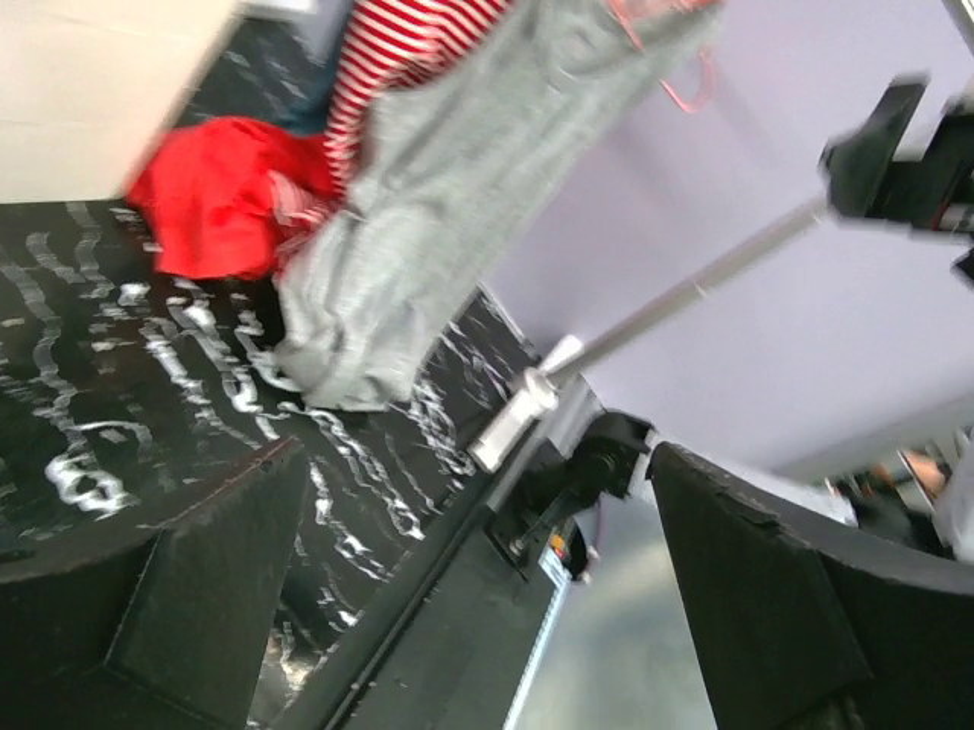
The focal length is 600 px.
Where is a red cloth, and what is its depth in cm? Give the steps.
Location: (232, 189)
Opposite edges: (210, 121), (257, 277)
Size in pixels = √((257 - 210)² + (277 - 121)²) = 163 px
True size ≈ 12.6 cm
Distance from the camera = focal length × true size / size in pixels = 600 × 12.6 / 163 = 46.4 cm
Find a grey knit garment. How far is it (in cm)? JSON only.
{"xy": [478, 145], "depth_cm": 52.0}
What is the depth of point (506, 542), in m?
0.593
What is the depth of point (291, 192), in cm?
52.0
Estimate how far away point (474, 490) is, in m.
0.609
